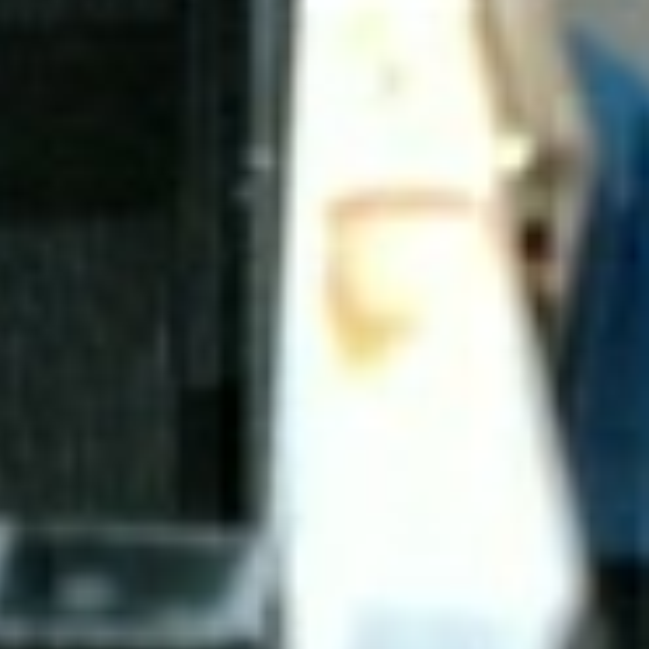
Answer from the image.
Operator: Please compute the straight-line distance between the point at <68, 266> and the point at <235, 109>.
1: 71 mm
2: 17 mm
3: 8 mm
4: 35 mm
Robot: 4
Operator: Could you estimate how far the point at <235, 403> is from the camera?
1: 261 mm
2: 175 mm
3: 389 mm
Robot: 1
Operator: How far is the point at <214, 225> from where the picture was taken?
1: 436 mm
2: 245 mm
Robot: 2
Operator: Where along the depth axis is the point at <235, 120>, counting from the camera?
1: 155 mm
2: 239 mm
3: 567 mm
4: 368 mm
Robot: 2
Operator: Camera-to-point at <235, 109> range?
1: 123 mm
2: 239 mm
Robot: 2
